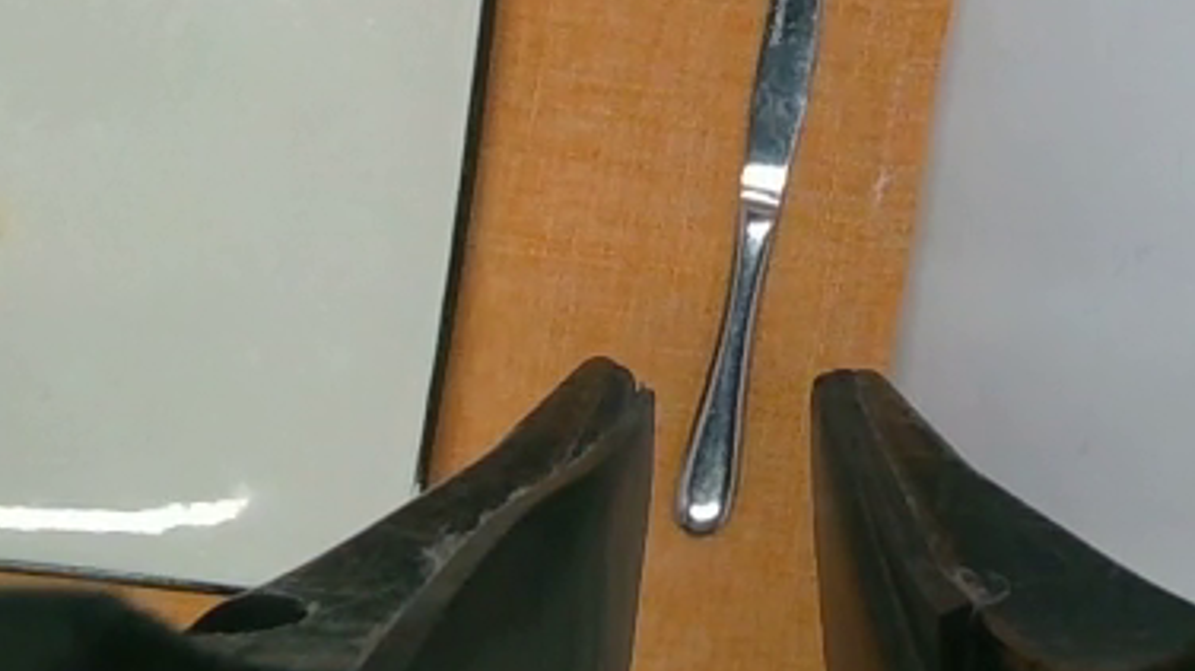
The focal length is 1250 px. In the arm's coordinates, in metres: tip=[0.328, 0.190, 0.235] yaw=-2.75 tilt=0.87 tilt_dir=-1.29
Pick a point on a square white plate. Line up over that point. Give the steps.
Square white plate: at (109, 49)
Going straight down, the gripper lands at: (642, 294)
Offset right in the picture: about -0.147 m
Offset up in the picture: about 0.067 m
Picture right, in the arm's axes = (cos(yaw), sin(yaw)) = (cos(-2.75), sin(-2.75)) = (-0.924, -0.382)
Picture up, in the arm's axes = (-sin(yaw), cos(yaw)) = (0.382, -0.924)
Move = offset right * picture right + offset up * picture up = -0.147 * (-0.924, -0.382) + 0.067 * (0.382, -0.924) = (0.161, -0.006) m
New position = tip + move = (0.328, 0.190) + (0.161, -0.006) = (0.489, 0.184) m
Length of the move = sqrt(0.161^2 + (-0.006)^2) = 0.161 m
Lined up before moving (within 0.02 m)? 0.161 >= 0.02, so no
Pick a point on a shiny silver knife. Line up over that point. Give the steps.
Shiny silver knife: at (710, 465)
Going straight down, the gripper lands at: (642, 294)
Offset right in the picture: about 0.020 m
Offset up in the picture: about -0.049 m
Picture right, in the arm's axes = (cos(yaw), sin(yaw)) = (cos(-2.75), sin(-2.75)) = (-0.924, -0.382)
Picture up, in the arm's axes = (-sin(yaw), cos(yaw)) = (0.382, -0.924)
Move = offset right * picture right + offset up * picture up = 0.020 * (-0.924, -0.382) + (-0.049) * (0.382, -0.924) = (-0.037, 0.038) m
New position = tip + move = (0.328, 0.190) + (-0.037, 0.038) = (0.291, 0.228) m
Length of the move = sqrt((-0.037)^2 + 0.038^2) = 0.053 m
Lined up before moving (within 0.02 m)? 0.053 >= 0.02, so no
